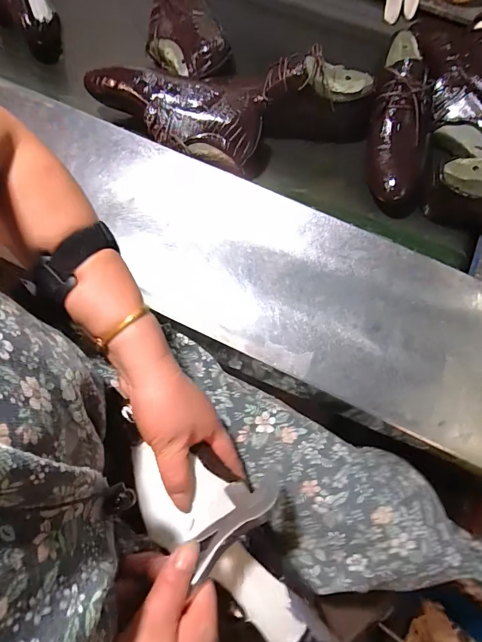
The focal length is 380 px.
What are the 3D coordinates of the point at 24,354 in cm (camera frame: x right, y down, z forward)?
(-11.9, 1.9, 20.7)

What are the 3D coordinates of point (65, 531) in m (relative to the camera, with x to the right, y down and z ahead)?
(-0.094, 0.113, 0.201)

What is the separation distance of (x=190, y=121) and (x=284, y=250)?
234 millimetres

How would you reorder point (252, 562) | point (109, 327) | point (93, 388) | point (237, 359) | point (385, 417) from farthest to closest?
point (237, 359) > point (385, 417) > point (252, 562) > point (109, 327) > point (93, 388)

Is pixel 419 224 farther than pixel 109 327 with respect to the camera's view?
Yes

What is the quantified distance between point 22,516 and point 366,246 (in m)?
0.466

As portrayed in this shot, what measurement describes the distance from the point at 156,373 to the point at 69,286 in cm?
9.8

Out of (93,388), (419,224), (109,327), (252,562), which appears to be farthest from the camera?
(419,224)

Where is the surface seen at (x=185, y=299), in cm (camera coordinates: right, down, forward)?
(-7.2, -2.8, 49.0)

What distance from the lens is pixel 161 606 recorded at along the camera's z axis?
0.241 metres

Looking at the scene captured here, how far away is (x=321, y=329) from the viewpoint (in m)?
0.477

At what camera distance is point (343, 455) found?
0.391 metres

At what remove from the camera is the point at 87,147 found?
54.8 cm

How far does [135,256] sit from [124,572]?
1.182 feet

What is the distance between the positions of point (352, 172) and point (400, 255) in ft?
0.671

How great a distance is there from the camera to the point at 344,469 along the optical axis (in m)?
0.377

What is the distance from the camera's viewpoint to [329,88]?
0.539 meters

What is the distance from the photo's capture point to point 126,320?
0.983ft

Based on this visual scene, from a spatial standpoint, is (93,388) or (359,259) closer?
(93,388)

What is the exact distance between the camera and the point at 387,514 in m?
0.362

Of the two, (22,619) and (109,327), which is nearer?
(22,619)

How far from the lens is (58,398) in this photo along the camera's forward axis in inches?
8.81

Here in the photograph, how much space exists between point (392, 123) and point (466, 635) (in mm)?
860
